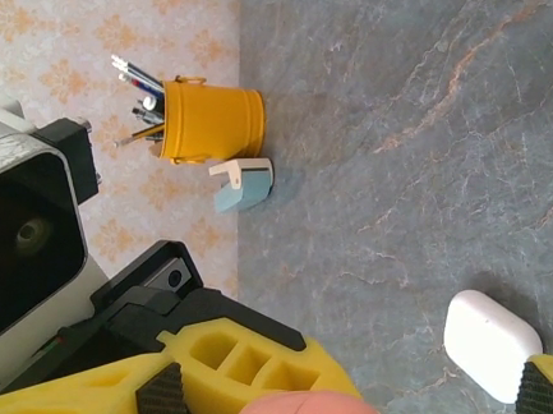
Input: How much more forward travel do the fingers need to be level with the white case at x=493, y=345? Give it in inches.
Output: 5
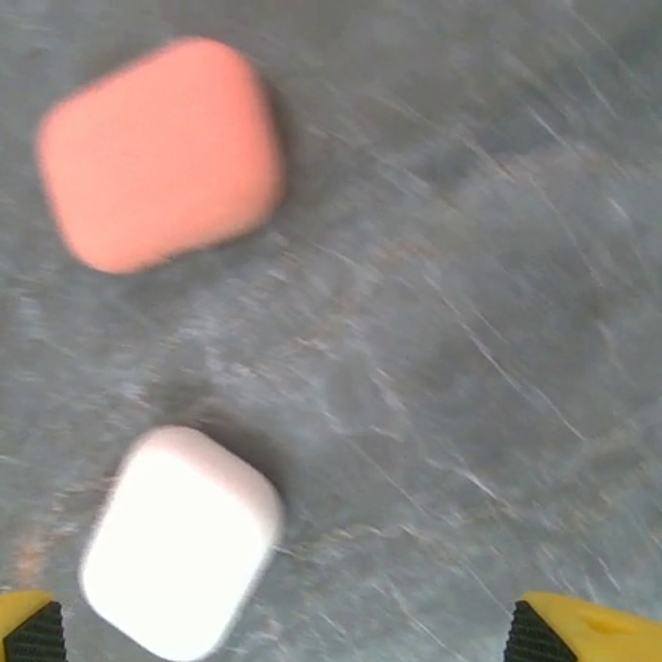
Input: How much more forward travel do the fingers need to be level with the white case at x=183, y=543? Give it in inches.
Output: 2
